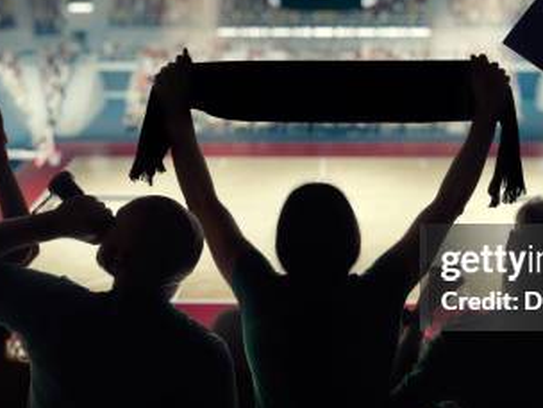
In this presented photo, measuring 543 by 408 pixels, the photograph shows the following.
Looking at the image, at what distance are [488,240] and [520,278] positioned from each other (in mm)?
7334

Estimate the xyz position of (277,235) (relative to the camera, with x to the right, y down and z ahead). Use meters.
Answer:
(0.02, 0.08, 1.86)

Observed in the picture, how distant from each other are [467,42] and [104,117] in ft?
37.3

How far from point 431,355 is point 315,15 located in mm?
20947

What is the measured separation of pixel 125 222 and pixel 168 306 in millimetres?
235

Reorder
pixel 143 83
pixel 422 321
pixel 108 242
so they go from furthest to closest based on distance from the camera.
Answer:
1. pixel 143 83
2. pixel 422 321
3. pixel 108 242

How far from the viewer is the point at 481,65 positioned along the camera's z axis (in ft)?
7.49

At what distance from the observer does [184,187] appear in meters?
2.21

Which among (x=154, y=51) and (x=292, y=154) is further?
(x=154, y=51)

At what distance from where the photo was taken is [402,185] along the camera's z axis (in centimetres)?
1499

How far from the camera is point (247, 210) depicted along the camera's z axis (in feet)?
45.4

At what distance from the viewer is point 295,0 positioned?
15937 mm

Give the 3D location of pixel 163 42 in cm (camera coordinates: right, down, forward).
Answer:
(-341, -514, 2239)

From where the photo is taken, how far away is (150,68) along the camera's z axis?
20.9m

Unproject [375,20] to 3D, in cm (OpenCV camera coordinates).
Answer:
(331, -580, 2186)

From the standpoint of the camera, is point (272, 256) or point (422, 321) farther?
point (272, 256)

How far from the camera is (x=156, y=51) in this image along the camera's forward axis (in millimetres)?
21781

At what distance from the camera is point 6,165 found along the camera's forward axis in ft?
7.68

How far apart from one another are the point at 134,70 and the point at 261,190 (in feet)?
28.4

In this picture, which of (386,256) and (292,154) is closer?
(386,256)

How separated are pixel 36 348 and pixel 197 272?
9.80m

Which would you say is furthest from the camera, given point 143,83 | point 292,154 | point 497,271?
point 143,83

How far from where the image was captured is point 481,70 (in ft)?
7.46
